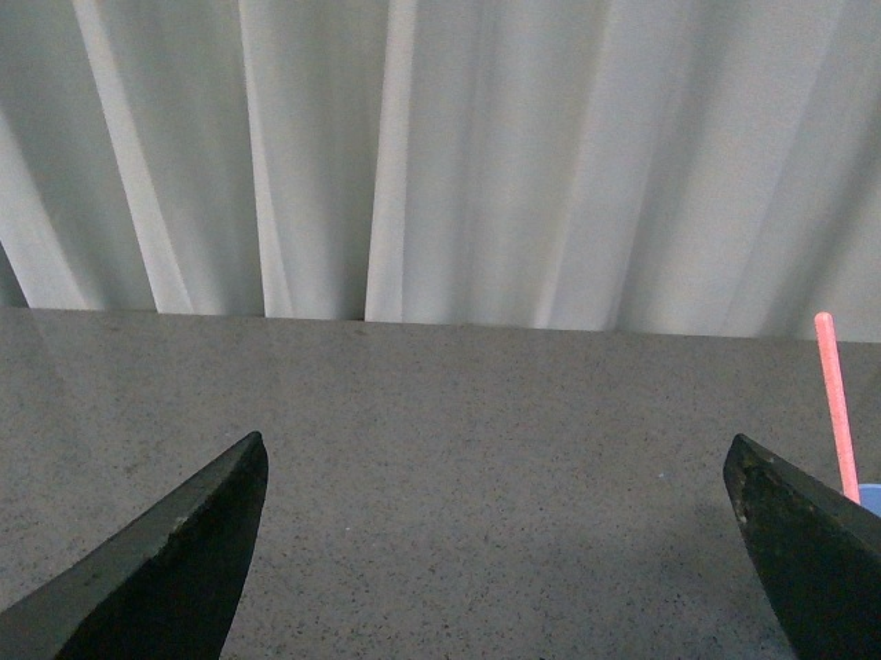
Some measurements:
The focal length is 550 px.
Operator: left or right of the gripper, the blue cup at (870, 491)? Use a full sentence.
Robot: Aligning the TCP with the blue cup at (870, 491) requires a shift to the right.
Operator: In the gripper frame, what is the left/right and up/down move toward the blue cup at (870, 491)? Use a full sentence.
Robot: The alignment correction needed for the blue cup at (870, 491) in gripper coordinates is 9.6 inches right and 6.6 inches down.
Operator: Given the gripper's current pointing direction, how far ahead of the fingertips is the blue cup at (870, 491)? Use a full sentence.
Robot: The approach-axis offset between the TCP and the blue cup at (870, 491) is 6.0 inches.
